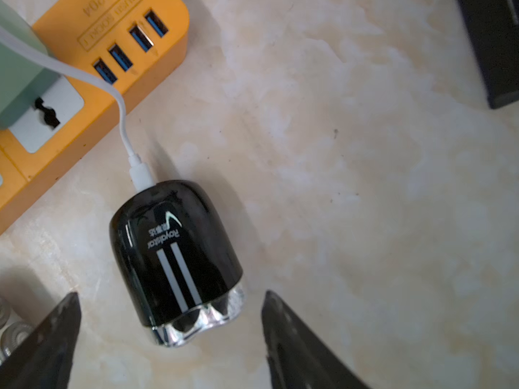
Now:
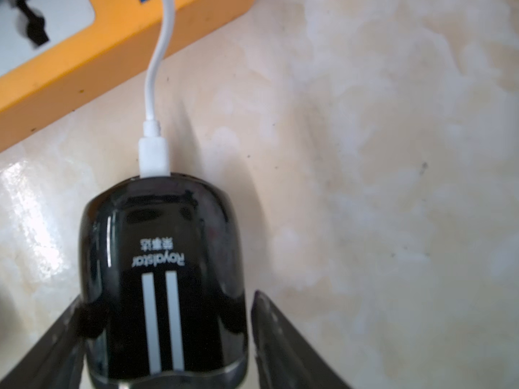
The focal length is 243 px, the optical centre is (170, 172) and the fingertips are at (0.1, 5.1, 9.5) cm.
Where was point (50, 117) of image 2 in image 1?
[67, 167]
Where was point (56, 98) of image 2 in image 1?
[69, 154]
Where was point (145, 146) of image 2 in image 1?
[134, 171]
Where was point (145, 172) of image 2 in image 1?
[139, 188]
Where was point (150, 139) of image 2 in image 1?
[135, 167]
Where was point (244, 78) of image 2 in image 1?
[192, 105]
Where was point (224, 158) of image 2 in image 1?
[191, 163]
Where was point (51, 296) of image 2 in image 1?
[91, 293]
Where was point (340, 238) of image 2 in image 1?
[289, 198]
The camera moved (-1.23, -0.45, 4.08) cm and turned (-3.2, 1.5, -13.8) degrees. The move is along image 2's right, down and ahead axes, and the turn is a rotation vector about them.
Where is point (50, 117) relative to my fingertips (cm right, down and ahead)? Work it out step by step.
In image 1: (67, 167)
Lens distortion: small
With the camera's turn undone = (67, 167) rotated by (3.2, -1.5, 13.8) degrees = (65, 128)
Disparity in x = 65 - 50 = 15 px
Pixels from centre = 65 - 170 = -105 px
Depth = (focal length * move right - pixels from centre * move ahead) / disparity = (243 * (-1.23) - (-105) * 4.08) / 15 = (-298.89 - (-428.4)) / 15 = 129.51 / 15 = 8.6 cm
Right of the camera ≈ -4.2 cm
Down from the camera ≈ -1.8 cm
From the fingertips = (right, down, depth) - fingertips = (-4.2, -1.8, 8.6) - (0.1, 5.1, 9.5) = (-4.3, -6.9, -0.9) cm
Between the fingers? no
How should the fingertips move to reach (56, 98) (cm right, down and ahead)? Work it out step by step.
In image 1: (69, 154)
Lens distortion: small, but non-square pixels can throw off triangulation
Estimated depth ≈ 8.2 cm
Right of the camera ≈ -3.8 cm
Down from the camera ≈ -2.3 cm
From the fingertips = (right, down, depth) - fingertips = (-3.8, -2.3, 8.2) - (0.1, 5.1, 9.5) = (-3.9, -7.4, -1.3) cm
Between the fingers? no
